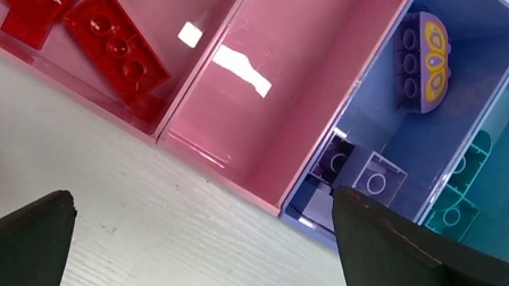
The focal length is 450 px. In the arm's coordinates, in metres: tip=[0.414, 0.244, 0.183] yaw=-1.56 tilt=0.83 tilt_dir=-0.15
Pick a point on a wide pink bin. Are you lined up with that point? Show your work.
Wide pink bin: pixel (265, 38)
Spot straight below the gripper: (171, 157)
Gap right in the picture ≈ 0.062 m
Gap up in the picture ≈ 0.078 m
Picture right, in the arm's axes = (cos(yaw), sin(yaw)) = (cos(-1.56), sin(-1.56)) = (0.011, -1.000)
Picture up, in the arm's axes = (-sin(yaw), cos(yaw)) = (1.000, 0.011)
Move = gap right * picture right + gap up * picture up = 0.062 * (0.011, -1.000) + 0.078 * (1.000, 0.011) = (0.079, -0.061) m
Target = tip + move = (0.414, 0.244) + (0.079, -0.061) = (0.493, 0.183) m
Distance to move = sqrt(0.079^2 + (-0.061)^2) = 0.100 m
Lined up (within 0.02 m)? 0.100 >= 0.02, so no
